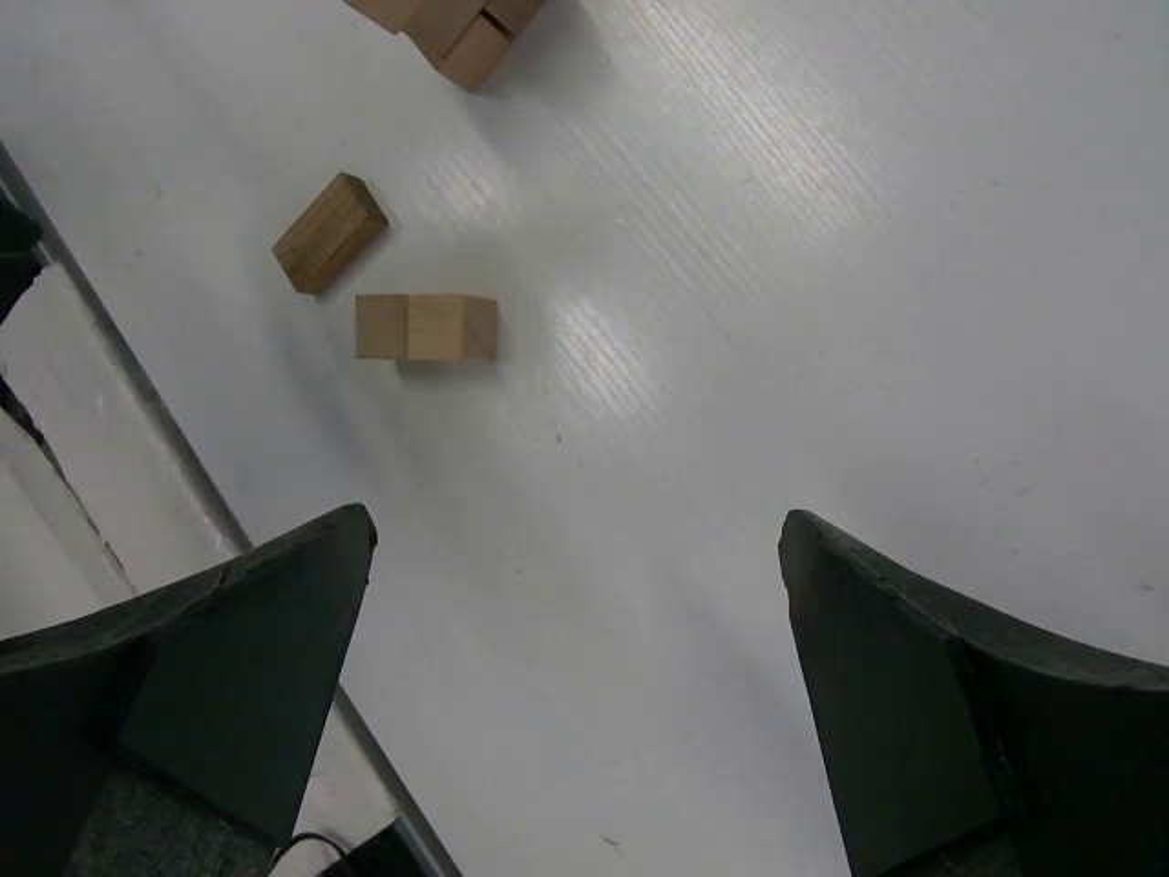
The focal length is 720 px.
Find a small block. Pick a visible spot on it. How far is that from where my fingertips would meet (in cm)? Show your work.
Where the fingertips would meet: at (573, 524), depth ≈ 14.9 cm
Small block: at (342, 220), depth ≈ 35.3 cm
Forward = object depth - fingertip depth = 35.3 - 14.9 = 20.4 cm
Right of the fingertips ≈ -12.1 cm
Down from the fingertips ≈ -12.4 cm
Distance = √(forward² + right² + down²) = √(20.4² + (-12.1)² + (-12.4)²) = 26.8 cm
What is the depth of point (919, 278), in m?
0.272
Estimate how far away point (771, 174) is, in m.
0.289
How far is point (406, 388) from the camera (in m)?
0.364
